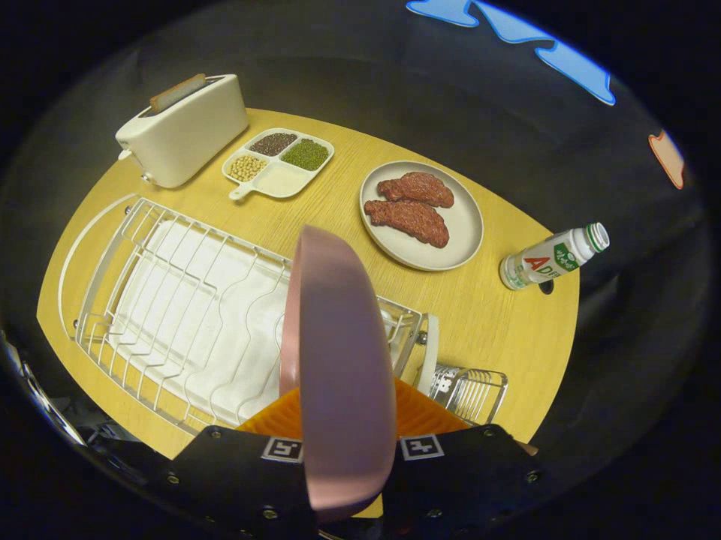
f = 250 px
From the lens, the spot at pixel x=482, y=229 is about 35 centimetres away.
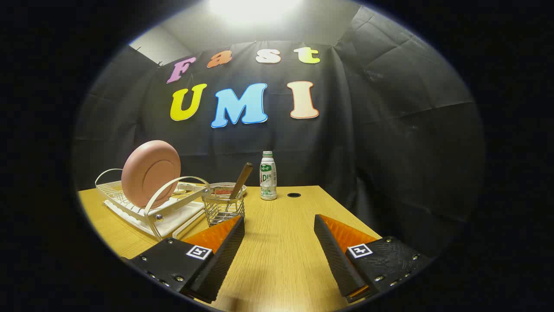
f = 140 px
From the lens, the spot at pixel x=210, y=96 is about 23 centimetres away.
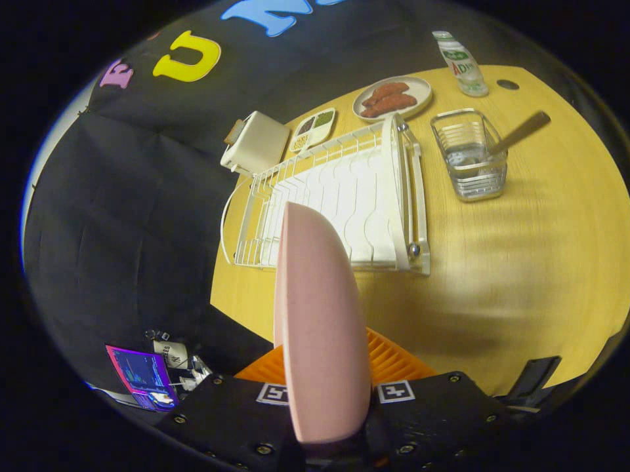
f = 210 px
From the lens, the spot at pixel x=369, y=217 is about 33 centimetres away.
